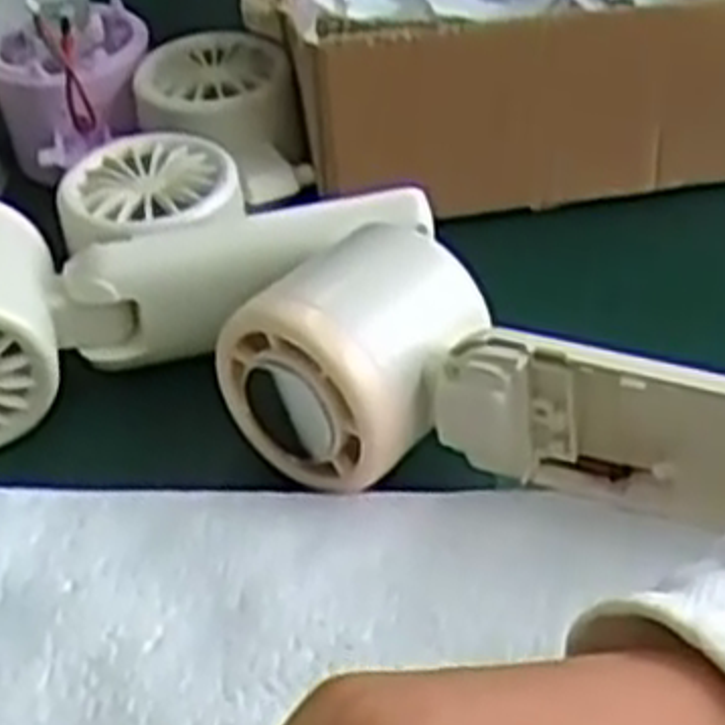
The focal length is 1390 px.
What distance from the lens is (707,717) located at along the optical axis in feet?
0.722

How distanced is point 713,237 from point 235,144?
0.163 meters

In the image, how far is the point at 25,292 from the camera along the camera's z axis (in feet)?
1.254

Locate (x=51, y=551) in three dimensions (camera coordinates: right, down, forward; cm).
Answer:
(-7.7, 4.7, 35.3)

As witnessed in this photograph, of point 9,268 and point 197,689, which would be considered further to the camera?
point 9,268

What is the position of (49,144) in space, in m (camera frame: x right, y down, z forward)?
(-0.106, -0.074, 0.473)

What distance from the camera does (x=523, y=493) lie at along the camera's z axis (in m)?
0.358

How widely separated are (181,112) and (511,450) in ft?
0.557

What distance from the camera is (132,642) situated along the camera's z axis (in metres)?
0.332

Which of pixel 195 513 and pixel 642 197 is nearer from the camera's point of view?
pixel 195 513

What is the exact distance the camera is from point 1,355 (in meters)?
0.380

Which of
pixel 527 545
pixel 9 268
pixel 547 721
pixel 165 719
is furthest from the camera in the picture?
pixel 9 268

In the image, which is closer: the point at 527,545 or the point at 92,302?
the point at 527,545

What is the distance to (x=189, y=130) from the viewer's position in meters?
0.439

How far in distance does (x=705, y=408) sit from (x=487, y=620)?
0.072 metres

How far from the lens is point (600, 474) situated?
13.92 inches

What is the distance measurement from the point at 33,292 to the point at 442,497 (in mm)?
126

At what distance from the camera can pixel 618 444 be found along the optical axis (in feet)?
1.136

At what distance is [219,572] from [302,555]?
0.021m

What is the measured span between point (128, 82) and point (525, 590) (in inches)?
9.18

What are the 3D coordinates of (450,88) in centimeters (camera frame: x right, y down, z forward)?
(2.7, -8.5, 42.9)

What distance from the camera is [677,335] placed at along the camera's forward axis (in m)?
0.461

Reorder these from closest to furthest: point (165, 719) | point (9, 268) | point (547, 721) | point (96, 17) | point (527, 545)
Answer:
1. point (547, 721)
2. point (165, 719)
3. point (527, 545)
4. point (9, 268)
5. point (96, 17)
